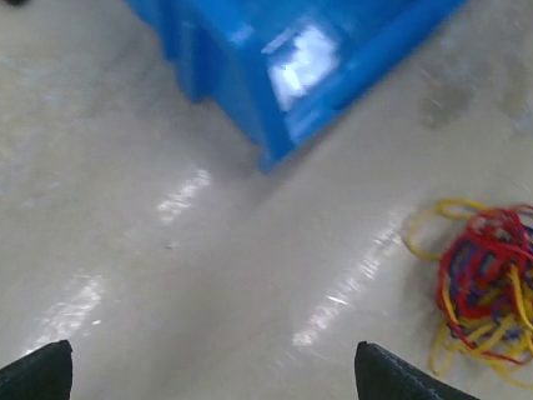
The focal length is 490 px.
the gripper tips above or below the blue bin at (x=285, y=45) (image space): Below
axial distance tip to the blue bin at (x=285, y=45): 8.1 inches
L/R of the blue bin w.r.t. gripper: Right
